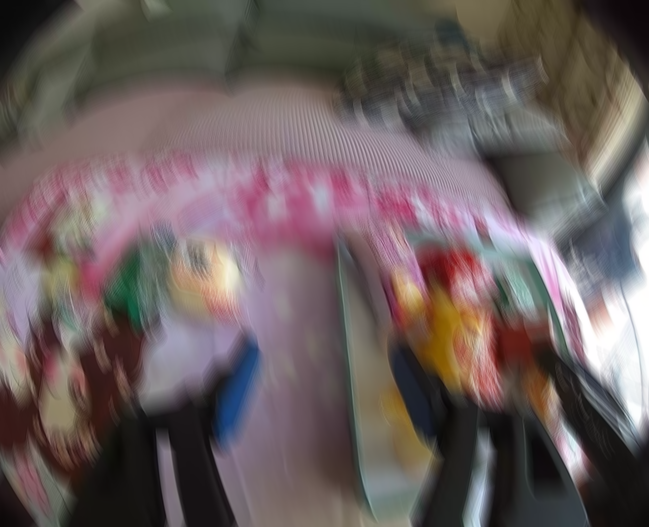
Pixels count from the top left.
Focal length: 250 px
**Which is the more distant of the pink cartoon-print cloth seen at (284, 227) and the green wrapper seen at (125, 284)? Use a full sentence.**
Between the pink cartoon-print cloth seen at (284, 227) and the green wrapper seen at (125, 284), the more distant from the lens is the pink cartoon-print cloth.

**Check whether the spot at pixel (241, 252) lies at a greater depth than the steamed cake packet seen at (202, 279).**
Yep

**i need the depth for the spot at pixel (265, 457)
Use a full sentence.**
The scene depth at the spot at pixel (265, 457) is 13.1 centimetres.

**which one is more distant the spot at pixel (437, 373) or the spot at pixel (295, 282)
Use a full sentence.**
Between the spot at pixel (437, 373) and the spot at pixel (295, 282), the greater distance from the camera belongs to the spot at pixel (295, 282).

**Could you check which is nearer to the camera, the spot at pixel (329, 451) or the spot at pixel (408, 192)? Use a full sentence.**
The spot at pixel (329, 451) and the spot at pixel (408, 192) differ in depth, and the closer of them is the spot at pixel (329, 451).

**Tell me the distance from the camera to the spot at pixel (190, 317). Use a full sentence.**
In this image, the depth of the spot at pixel (190, 317) is roughly 17.3 centimetres.

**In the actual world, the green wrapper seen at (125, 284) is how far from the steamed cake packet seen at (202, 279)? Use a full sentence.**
The green wrapper seen at (125, 284) and the steamed cake packet seen at (202, 279) sit about 7.4 centimetres from each other.

